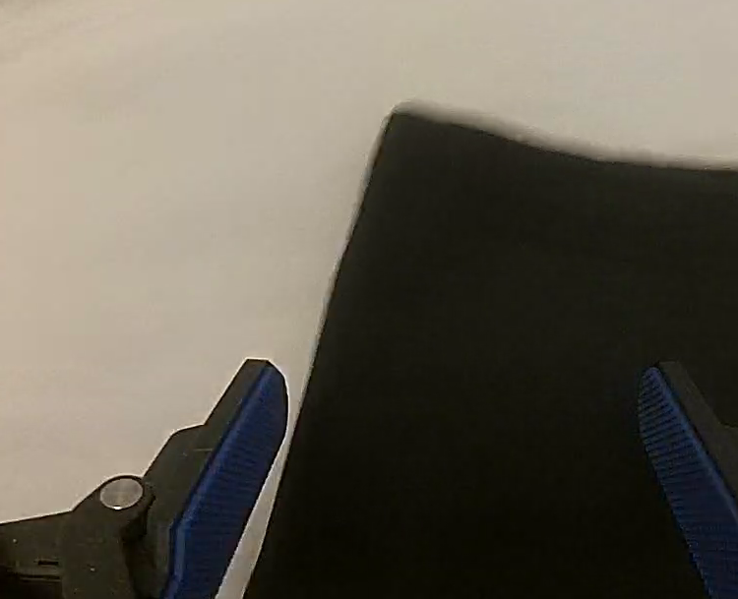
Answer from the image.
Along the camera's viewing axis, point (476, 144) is 23.2 cm out.
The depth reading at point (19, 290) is 30.9 cm.
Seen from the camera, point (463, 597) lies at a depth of 18.9 cm.
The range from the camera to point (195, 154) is 29.4 cm.
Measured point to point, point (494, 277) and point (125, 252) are 18.7 cm apart.
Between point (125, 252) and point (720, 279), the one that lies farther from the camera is point (125, 252).
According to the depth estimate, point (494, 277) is 21.7 cm from the camera.
